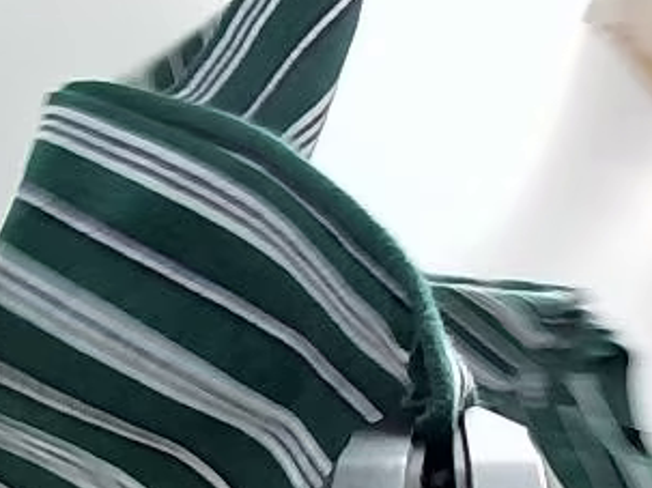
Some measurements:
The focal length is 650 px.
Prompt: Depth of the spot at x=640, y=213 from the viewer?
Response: 51.8 centimeters.

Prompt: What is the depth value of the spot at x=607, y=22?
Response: 96.4 centimeters.

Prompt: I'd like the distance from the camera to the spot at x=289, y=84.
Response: 17.4 centimeters.

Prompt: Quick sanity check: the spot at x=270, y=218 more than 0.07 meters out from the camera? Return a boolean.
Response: True

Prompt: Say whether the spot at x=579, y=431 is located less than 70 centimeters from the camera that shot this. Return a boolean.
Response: True

